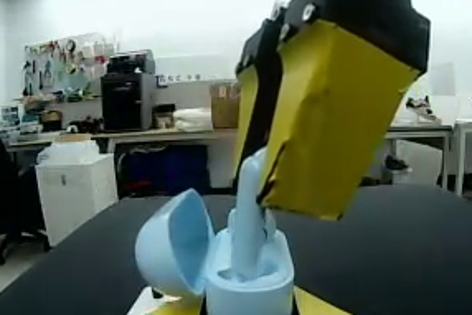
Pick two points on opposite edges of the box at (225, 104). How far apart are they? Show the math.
True span ≈ 32.3 cm
Edges: (225, 83), (225, 127)
Apparent span = 127 − 83 = 44 px
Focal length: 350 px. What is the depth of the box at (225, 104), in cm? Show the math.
Depth = focal length × true span ÷ apparent span = 350 × 32.3 ÷ 44 = 256.9 cm
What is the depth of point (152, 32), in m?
2.975
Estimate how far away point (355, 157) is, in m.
0.068
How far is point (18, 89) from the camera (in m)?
3.074
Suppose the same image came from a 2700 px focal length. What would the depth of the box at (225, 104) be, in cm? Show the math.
Depth = focal length × true span ÷ apparent span = 2700 × 32.3 ÷ 44 = 1982.0 cm
